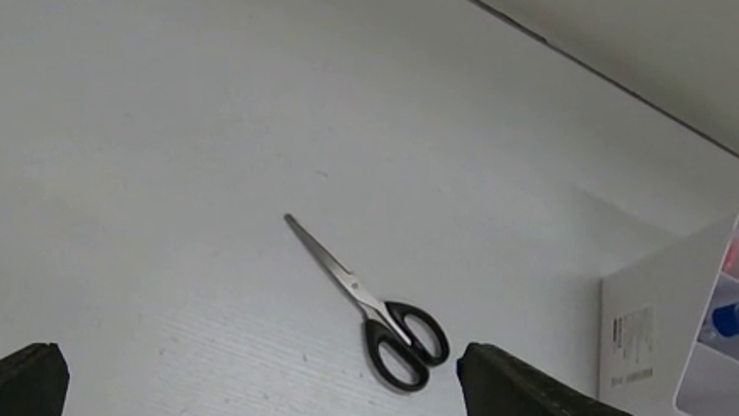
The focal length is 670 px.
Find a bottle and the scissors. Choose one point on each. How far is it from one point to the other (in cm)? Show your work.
Bottle: at (734, 318), depth ~ 47.8 cm
Scissors: at (388, 321), depth ~ 48.2 cm
Offset across the image ~ 25.2 cm
Depth offset = 48.2 - 47.8 = 0.4 cm
Distance = sqrt(offset across the image**2 + depth offset**2) = sqrt(25.2**2 + 0.4**2) = 25.2 cm
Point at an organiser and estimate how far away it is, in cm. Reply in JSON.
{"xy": [731, 384], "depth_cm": 51.2}
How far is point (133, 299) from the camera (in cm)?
41.6
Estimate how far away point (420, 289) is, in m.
0.51
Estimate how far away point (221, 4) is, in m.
0.53
